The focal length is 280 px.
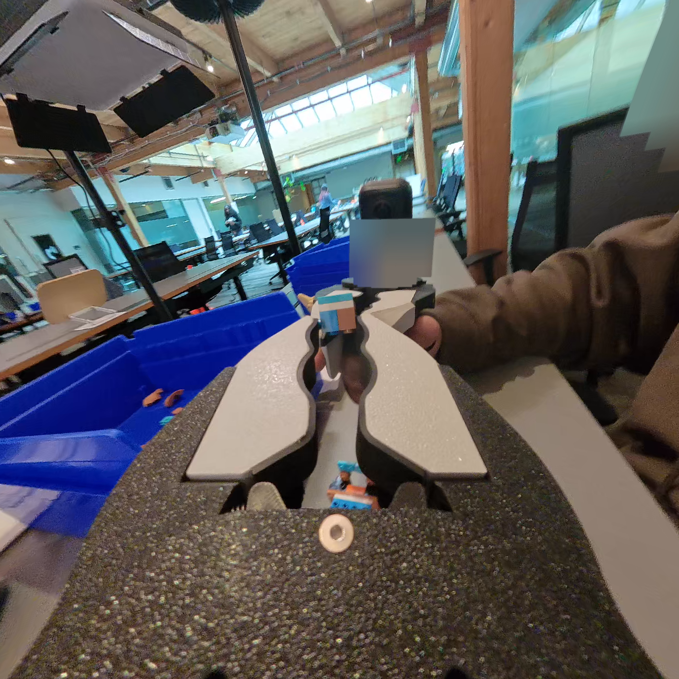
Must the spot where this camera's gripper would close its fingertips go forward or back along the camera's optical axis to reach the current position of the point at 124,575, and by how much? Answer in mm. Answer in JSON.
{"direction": "back", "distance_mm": 96}

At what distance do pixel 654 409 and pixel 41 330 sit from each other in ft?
8.900

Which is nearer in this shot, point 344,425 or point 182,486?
point 182,486

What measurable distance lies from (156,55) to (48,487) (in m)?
0.688

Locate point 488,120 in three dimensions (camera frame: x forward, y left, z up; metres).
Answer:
(1.289, -0.676, 0.990)

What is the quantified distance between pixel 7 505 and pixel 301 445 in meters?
0.364

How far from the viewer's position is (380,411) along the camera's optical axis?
0.078 m

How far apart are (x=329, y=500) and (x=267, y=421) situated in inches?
8.29

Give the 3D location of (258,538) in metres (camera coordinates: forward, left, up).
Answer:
(0.049, 0.014, -0.034)

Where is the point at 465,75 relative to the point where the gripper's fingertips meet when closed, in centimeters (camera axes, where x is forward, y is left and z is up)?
(111.1, -55.8, 115.6)

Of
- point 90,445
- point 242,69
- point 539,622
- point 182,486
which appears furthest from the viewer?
point 242,69

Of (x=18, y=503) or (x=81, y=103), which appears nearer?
(x=18, y=503)

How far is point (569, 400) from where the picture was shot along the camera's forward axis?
282mm

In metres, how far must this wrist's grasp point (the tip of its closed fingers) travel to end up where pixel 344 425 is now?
0.211

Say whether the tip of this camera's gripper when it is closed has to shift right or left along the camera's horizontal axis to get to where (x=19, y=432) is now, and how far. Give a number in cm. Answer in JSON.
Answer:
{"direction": "left", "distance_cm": 33.1}

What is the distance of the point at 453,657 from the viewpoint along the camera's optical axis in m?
0.038

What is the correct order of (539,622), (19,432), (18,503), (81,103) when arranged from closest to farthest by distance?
(539,622) < (18,503) < (19,432) < (81,103)

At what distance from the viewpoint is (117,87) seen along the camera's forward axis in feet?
1.843

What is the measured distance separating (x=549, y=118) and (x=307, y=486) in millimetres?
4662

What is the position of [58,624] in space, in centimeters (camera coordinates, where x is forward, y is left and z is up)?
(4.3, 4.2, -4.3)

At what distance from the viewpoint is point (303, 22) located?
13.366 feet

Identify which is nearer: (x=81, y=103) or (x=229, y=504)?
(x=229, y=504)

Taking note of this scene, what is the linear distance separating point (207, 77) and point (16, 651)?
6402mm

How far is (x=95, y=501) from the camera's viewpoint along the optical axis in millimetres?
199

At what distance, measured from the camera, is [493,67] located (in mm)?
1204

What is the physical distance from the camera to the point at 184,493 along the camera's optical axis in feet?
0.196

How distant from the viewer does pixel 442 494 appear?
6.0 cm
